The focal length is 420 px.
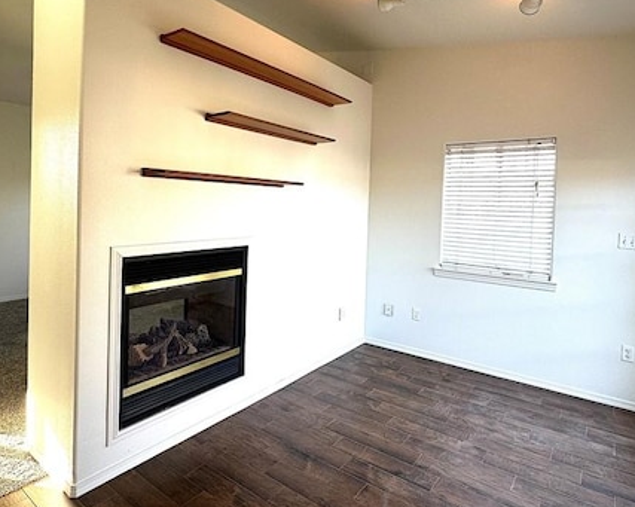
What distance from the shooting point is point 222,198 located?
8.58ft

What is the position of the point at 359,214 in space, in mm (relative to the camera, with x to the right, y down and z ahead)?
(412, -401, 4077)

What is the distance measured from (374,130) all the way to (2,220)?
16.5 feet

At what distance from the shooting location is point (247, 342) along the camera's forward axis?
2.98 meters

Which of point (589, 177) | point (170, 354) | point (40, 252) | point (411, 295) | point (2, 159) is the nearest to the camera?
point (40, 252)

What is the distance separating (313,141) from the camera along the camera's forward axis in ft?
10.5

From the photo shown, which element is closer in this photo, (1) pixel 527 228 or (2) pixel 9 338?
(1) pixel 527 228

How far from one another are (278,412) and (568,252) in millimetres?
2520

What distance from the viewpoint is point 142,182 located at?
7.02 ft

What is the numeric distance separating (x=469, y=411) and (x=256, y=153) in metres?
2.35

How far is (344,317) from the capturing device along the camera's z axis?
13.3 feet

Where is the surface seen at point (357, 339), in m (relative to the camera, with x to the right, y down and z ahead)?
(0.41, 0.83, 4.32)

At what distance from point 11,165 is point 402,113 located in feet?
16.9

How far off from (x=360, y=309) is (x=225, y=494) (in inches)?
93.2

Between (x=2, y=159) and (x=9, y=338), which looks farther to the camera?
(x=2, y=159)

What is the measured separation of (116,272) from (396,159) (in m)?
2.78

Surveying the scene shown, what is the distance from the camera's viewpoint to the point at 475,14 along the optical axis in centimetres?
289

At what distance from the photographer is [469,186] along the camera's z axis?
3.69m

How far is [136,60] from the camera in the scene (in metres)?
2.02

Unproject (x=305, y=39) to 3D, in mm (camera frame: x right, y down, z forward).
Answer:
(-114, -2095, 3833)

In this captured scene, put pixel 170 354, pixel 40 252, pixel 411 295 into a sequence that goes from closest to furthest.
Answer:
pixel 40 252 → pixel 170 354 → pixel 411 295

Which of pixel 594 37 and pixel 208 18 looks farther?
pixel 594 37

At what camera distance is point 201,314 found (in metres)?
2.80
